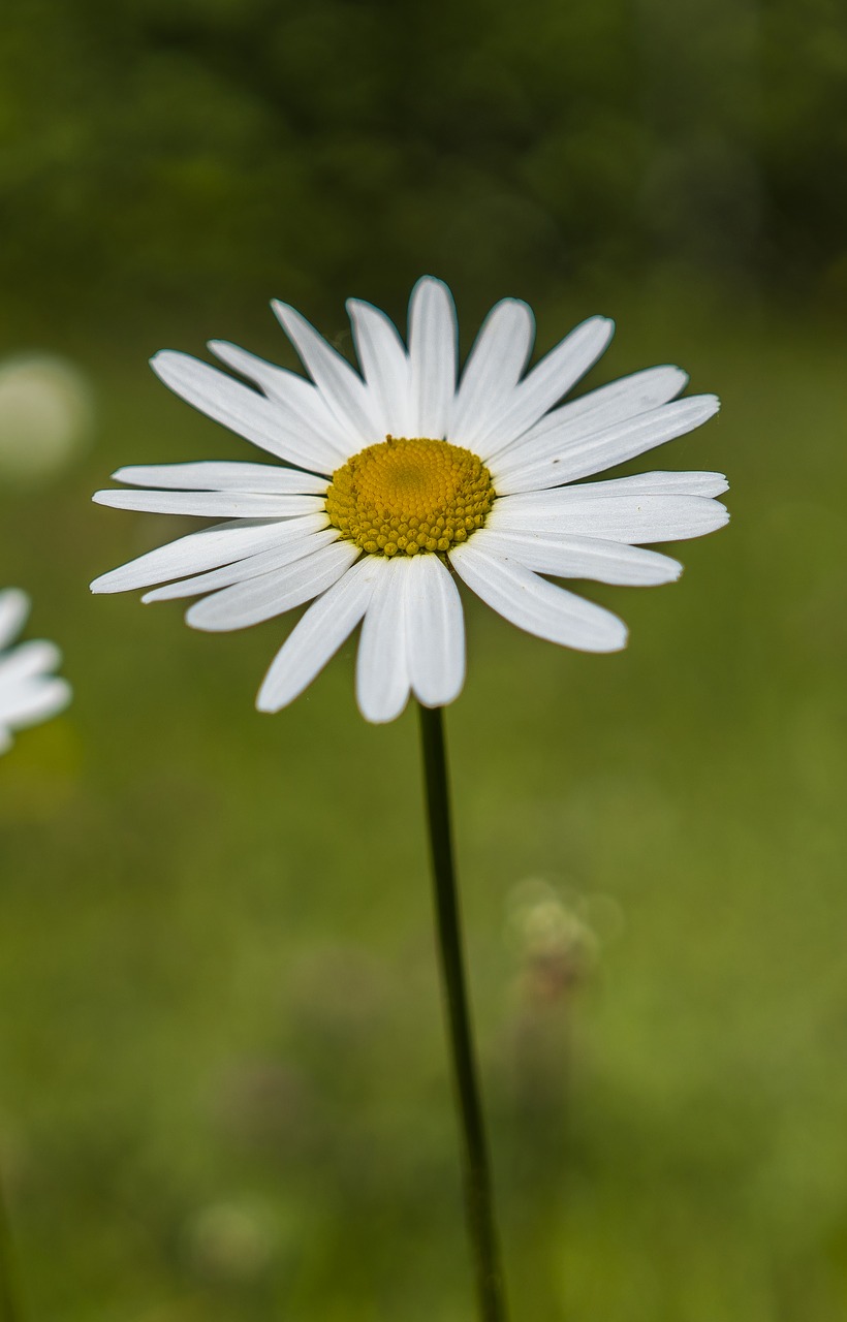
[INFO] real length of the white daisy located at (419, 495) (cm): 5.1
[INFO] physical length of the white petal located at (608, 515) (cm): 1.8
[INFO] the pollen florets located at (410, 496) len (cm): 1.3
